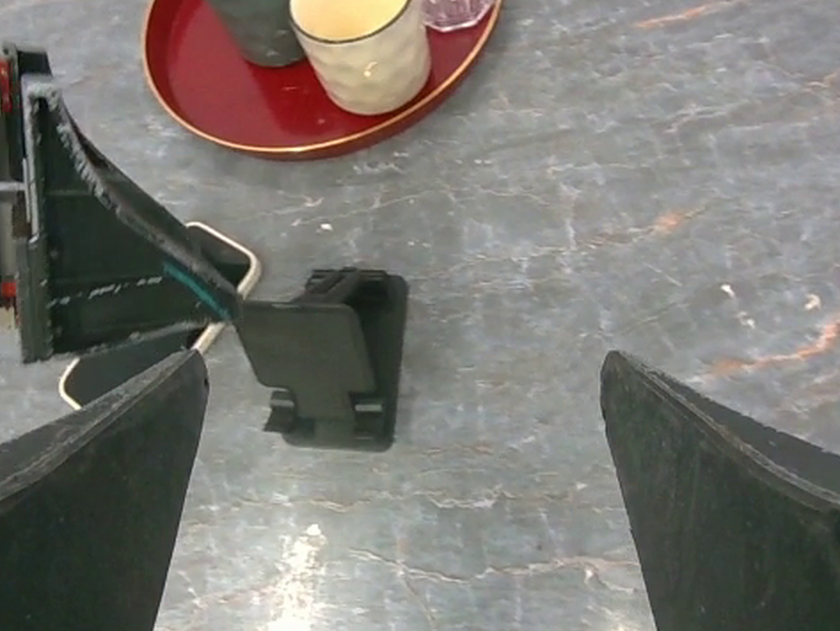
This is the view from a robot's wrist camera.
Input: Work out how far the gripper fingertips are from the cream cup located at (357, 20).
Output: I'd put it at 363 mm.
